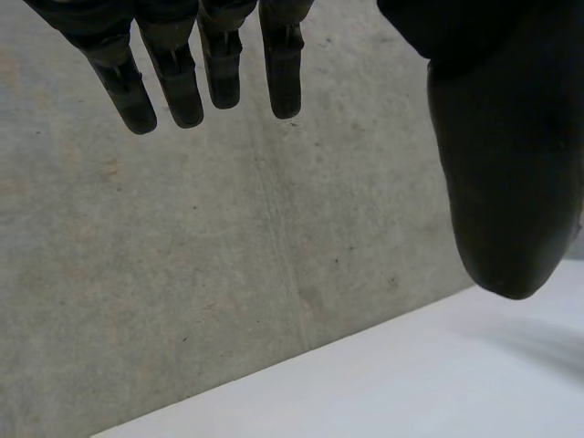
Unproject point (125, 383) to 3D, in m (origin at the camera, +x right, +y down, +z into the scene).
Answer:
(-0.276, 0.267, 0.587)

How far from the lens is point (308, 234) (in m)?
0.684

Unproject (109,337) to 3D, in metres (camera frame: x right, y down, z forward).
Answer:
(-0.298, 0.188, 0.579)

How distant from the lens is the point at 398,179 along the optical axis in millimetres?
745

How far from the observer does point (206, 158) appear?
62.3cm

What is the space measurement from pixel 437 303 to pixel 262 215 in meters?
0.424

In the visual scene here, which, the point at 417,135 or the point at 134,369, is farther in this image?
the point at 417,135

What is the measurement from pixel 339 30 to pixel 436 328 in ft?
1.968

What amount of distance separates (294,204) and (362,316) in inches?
10.48

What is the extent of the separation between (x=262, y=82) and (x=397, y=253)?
432 millimetres

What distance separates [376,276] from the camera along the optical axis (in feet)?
2.400

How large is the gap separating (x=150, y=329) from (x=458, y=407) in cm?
47.5

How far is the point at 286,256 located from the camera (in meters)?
0.670

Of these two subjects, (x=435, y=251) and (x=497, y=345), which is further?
(x=435, y=251)

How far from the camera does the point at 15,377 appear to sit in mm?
540

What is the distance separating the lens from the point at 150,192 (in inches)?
23.46

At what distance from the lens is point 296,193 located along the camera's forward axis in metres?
0.675

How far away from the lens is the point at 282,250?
66.8 centimetres

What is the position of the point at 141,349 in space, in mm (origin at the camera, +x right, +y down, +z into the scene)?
(-252, 212, 594)

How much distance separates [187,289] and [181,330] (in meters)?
0.071
